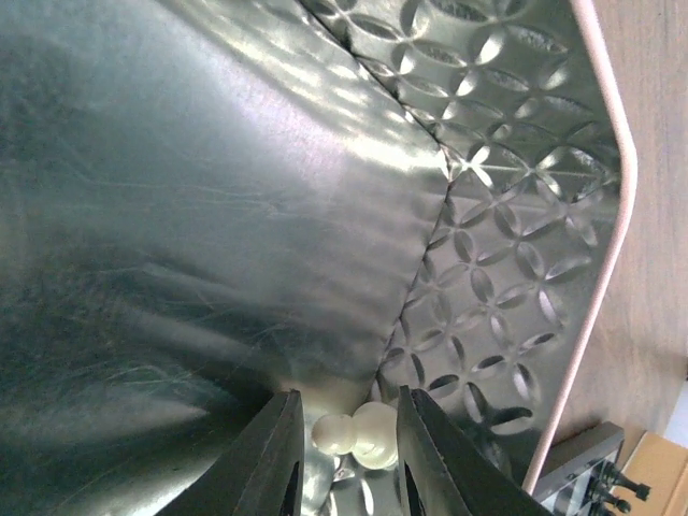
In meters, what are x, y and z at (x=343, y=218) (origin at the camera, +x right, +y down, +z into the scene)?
(-0.001, -0.010, 0.097)

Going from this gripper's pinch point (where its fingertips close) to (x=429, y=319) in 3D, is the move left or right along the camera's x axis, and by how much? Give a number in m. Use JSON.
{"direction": "right", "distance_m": 0.020}

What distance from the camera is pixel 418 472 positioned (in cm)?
7.5

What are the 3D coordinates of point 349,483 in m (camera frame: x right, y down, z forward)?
(0.000, 0.058, 0.110)

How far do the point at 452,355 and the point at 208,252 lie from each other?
0.061m

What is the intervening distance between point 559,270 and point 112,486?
9.6 centimetres

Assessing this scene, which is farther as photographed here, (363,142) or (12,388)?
(363,142)

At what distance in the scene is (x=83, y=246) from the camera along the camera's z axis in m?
0.063

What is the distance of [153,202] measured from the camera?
6.8 cm

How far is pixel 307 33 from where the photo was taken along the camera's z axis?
0.261ft

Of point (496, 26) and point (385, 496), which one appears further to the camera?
point (385, 496)

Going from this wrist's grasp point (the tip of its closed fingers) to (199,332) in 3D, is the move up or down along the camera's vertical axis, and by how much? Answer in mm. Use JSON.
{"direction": "up", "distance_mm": 21}

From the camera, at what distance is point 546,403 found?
83mm

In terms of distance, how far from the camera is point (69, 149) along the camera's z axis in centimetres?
5.9

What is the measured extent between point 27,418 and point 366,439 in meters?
0.065

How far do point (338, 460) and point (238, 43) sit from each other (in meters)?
0.100

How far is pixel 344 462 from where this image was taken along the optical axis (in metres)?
0.111

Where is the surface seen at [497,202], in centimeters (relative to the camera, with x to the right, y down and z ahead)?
(3.7, -1.5, 10.4)

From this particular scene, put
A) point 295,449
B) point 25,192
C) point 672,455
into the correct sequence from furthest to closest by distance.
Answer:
1. point 672,455
2. point 295,449
3. point 25,192

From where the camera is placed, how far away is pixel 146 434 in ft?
0.250

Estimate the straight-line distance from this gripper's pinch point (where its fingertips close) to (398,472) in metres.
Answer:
0.019

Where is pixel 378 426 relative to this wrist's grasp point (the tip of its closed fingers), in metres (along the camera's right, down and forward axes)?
(0.007, 0.004, 0.003)

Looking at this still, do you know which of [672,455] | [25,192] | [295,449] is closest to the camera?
[25,192]

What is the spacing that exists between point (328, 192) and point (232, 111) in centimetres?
2.7

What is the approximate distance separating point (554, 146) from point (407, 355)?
0.199ft

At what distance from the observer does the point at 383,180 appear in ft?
0.336

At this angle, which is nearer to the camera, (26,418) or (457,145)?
(26,418)
